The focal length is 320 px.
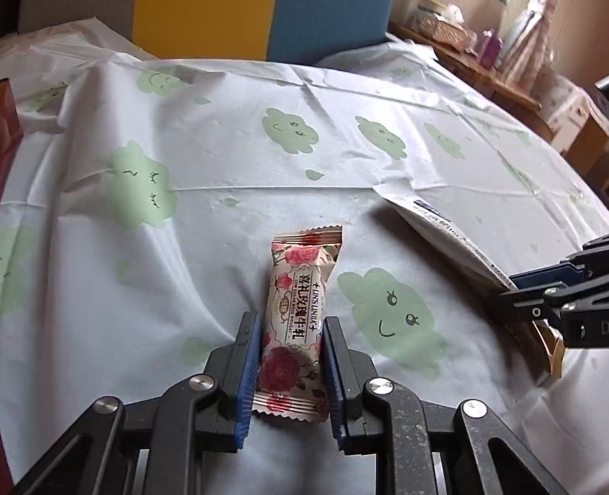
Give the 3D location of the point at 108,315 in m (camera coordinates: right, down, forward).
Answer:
(-0.077, 0.027, 0.106)

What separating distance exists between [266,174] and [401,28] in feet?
3.819

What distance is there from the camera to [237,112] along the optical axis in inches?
9.12

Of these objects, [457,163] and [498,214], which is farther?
[457,163]

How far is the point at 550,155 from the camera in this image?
458 millimetres

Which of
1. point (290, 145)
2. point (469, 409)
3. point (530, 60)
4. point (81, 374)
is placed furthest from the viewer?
point (530, 60)

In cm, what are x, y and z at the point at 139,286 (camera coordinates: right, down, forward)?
(-6.9, 1.7, 11.8)

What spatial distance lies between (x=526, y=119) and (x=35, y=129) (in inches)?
61.78

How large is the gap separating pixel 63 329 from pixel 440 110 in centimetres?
47.3

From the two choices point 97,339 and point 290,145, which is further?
point 290,145

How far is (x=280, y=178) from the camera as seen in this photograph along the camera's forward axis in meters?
0.192

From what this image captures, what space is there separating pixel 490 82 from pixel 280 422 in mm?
1075

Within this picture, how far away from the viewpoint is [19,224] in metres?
0.118

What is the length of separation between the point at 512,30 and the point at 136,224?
185.1 cm

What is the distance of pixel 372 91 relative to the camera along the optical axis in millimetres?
352

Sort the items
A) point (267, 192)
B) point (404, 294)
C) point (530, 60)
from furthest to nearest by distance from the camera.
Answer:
point (530, 60)
point (267, 192)
point (404, 294)

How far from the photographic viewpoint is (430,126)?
332 millimetres

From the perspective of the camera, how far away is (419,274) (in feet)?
0.563

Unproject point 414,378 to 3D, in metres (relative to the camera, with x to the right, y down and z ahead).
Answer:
(0.050, 0.059, 0.127)

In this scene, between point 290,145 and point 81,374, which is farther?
point 290,145

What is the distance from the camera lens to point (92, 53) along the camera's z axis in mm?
300

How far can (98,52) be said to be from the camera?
307 millimetres

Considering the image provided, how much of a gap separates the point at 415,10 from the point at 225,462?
5.008 feet
